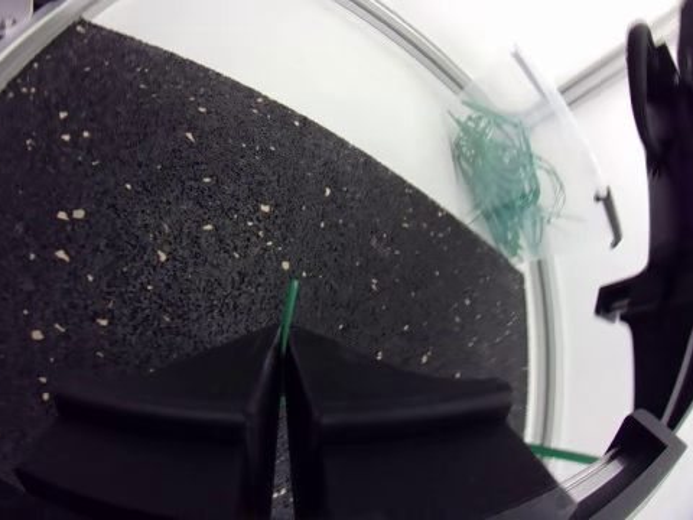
**Question:** Please tell me the depth of the spot at pixel (220, 441) as seen from the camera. Report lengths in centimetres.
**Answer:** 3.6 cm.

**Question:** For this image, determine the depth of the spot at pixel (381, 137). Report lengths in centimetres.
**Answer:** 31.4 cm.

**Question:** From this vantage point, how far off is the spot at pixel (360, 132)? Report lengths in centimetres.
**Answer:** 29.3 cm.

**Question:** The spot at pixel (443, 233) and the spot at pixel (75, 291): which is further from the camera?
**Answer:** The spot at pixel (443, 233).

**Question:** Pick the farther one: the spot at pixel (186, 201) or the spot at pixel (521, 357).
**Answer:** The spot at pixel (521, 357).

